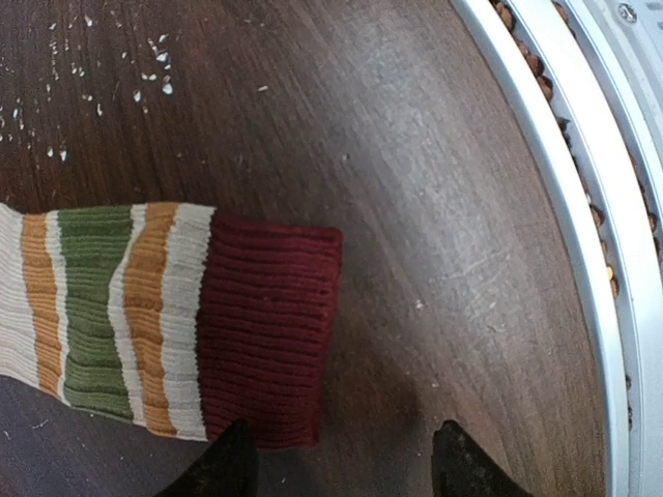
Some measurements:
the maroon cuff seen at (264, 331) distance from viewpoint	10.3 centimetres
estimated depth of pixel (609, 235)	10.2 centimetres
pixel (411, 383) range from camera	10.7 centimetres
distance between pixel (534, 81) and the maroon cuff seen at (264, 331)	12.5 centimetres
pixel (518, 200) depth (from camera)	10.3 centimetres
